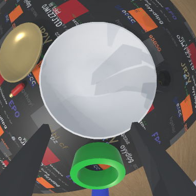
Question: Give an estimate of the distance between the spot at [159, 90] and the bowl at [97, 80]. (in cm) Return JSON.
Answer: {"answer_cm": 11.0}

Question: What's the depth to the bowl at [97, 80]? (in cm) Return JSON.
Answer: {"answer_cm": 16.1}

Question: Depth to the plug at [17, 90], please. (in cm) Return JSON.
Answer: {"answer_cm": 14.8}

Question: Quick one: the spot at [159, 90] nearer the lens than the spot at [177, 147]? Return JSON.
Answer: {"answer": true}

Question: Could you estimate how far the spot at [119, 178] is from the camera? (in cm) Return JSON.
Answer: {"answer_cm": 14.3}

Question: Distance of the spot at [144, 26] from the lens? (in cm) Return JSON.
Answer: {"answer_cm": 15.2}

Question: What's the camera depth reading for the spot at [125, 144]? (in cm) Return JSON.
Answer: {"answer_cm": 18.4}

